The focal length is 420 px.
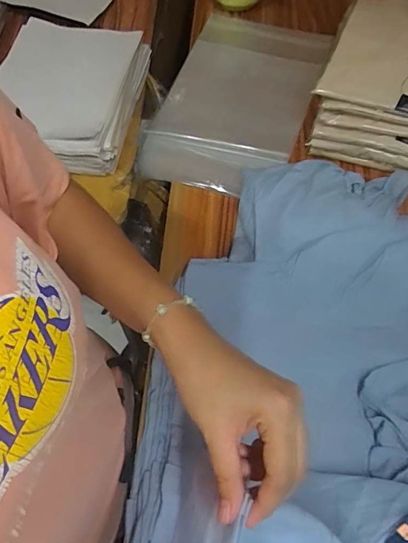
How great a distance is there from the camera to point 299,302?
1.653ft

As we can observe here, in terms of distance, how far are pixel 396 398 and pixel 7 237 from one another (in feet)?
1.386

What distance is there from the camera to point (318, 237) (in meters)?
0.511

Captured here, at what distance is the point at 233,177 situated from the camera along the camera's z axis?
690 millimetres

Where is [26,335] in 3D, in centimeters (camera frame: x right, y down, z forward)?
(-8.8, 3.2, 19.8)

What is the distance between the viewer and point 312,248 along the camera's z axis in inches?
19.85

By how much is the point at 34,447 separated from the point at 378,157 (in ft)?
1.973

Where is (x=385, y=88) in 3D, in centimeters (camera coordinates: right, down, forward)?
(22.7, -23.2, 58.6)

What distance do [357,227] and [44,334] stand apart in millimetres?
410

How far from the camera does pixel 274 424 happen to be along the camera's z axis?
245 mm

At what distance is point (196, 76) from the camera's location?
0.772 m

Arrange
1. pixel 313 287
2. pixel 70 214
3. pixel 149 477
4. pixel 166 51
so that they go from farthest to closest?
pixel 166 51, pixel 313 287, pixel 149 477, pixel 70 214

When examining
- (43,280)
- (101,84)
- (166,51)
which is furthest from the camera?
(166,51)

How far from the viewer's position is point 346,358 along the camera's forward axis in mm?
483

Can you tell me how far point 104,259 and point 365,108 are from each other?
442 millimetres

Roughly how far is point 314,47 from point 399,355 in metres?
0.595

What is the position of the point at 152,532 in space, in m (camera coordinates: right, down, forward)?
(-0.049, 0.245, 0.376)

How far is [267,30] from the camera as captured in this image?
2.707 ft

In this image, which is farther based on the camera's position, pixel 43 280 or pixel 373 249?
pixel 373 249

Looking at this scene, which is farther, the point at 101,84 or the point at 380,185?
the point at 101,84

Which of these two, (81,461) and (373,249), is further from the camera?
(373,249)

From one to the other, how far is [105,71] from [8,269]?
62.6 cm

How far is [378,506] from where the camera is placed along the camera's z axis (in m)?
0.388
